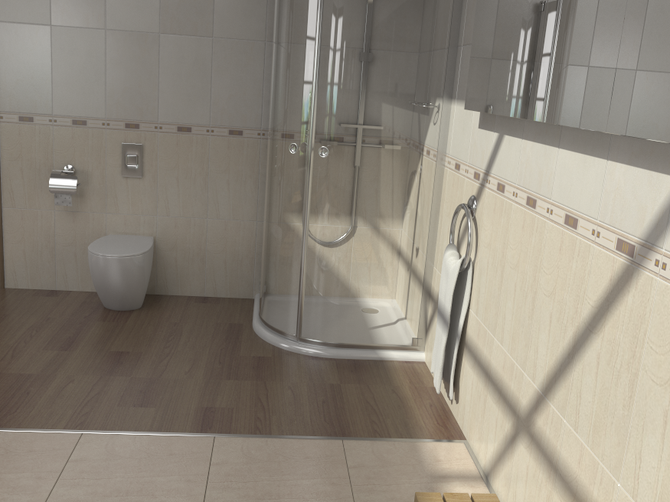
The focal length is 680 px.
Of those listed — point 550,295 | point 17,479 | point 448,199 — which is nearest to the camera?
point 550,295

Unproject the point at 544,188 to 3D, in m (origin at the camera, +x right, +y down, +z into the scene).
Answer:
(0.65, -0.19, 2.11)

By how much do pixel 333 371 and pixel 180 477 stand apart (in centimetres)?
111

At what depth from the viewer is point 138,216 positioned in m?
4.11

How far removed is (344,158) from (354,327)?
87 cm

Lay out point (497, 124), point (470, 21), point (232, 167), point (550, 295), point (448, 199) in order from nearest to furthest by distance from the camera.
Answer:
point (550, 295)
point (497, 124)
point (470, 21)
point (448, 199)
point (232, 167)

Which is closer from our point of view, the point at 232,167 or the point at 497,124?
the point at 497,124

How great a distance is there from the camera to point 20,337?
11.2 feet

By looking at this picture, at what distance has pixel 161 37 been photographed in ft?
12.7

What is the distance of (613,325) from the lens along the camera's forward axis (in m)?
1.66

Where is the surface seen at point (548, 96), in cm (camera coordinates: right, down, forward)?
(60, -43, 190)

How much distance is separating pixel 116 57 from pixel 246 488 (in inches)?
104

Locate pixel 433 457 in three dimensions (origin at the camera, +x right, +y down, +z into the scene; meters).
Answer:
(0.38, 0.79, 2.62)

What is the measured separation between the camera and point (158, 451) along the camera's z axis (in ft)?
8.22

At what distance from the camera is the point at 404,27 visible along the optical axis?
3.13 meters

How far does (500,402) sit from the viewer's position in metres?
2.40

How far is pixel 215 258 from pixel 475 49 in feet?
7.24

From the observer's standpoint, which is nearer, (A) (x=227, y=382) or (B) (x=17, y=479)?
(B) (x=17, y=479)

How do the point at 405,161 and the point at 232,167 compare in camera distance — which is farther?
the point at 232,167

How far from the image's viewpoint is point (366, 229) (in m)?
3.35

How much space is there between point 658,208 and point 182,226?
3115 millimetres

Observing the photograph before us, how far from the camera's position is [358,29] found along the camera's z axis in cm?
312

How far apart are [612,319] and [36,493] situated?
6.05ft
